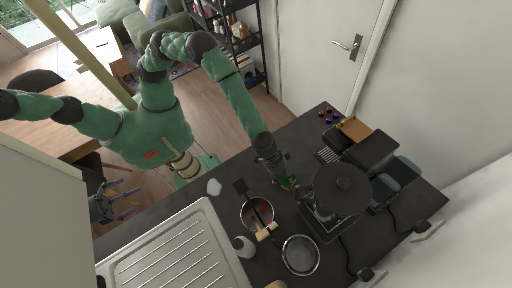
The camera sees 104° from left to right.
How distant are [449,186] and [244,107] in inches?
44.91

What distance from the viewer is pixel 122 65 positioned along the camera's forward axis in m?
2.634

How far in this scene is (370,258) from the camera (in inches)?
26.84

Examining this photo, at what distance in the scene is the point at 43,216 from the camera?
0.181 m

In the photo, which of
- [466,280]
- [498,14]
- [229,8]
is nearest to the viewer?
[466,280]

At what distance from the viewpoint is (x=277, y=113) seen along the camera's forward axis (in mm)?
2217

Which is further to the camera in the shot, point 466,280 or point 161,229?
point 161,229

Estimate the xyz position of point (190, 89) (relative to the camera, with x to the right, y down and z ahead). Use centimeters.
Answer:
(-86.6, -72.1, 264.8)

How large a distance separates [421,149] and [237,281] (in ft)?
3.626

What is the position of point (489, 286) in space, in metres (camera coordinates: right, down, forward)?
(0.271, 0.165, 0.233)

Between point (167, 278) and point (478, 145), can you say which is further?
point (478, 145)

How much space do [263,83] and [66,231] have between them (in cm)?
241.2

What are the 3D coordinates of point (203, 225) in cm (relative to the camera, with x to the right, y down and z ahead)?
(-21.6, 33.5, 82.3)

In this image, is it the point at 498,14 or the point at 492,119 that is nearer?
the point at 498,14

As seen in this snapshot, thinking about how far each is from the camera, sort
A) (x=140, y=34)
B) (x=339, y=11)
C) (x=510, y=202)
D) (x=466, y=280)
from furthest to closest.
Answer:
(x=140, y=34)
(x=339, y=11)
(x=510, y=202)
(x=466, y=280)

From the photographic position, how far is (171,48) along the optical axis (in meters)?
0.641

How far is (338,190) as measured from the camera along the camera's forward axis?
0.497 meters

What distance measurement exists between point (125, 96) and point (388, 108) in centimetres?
134.0

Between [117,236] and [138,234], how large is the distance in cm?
9.4

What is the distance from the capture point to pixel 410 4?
77.3 centimetres

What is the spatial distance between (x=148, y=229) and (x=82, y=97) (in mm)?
1407

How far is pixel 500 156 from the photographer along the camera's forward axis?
0.780m

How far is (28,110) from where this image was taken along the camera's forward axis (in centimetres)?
65.5
